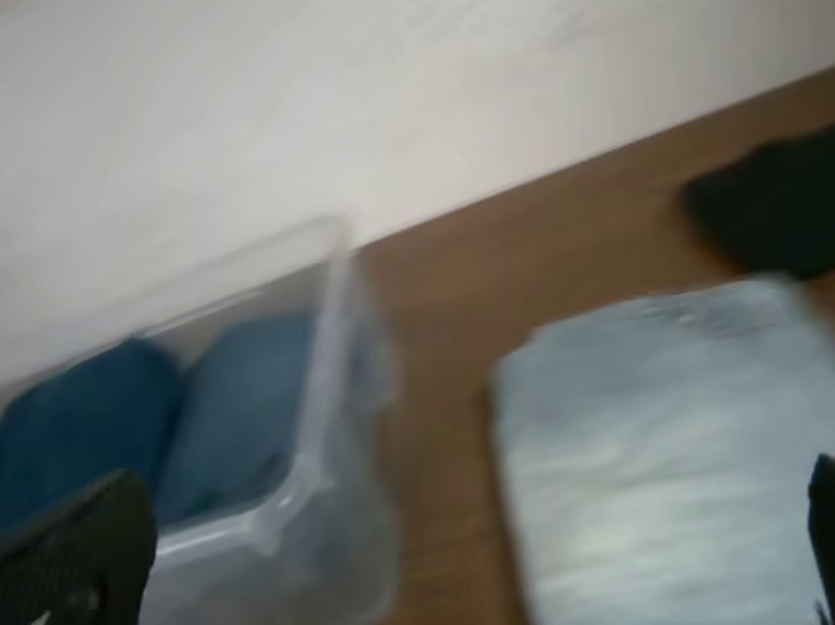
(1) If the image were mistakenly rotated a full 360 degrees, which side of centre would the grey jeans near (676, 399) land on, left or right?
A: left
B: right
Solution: B
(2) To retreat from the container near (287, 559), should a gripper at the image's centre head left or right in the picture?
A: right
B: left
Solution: A
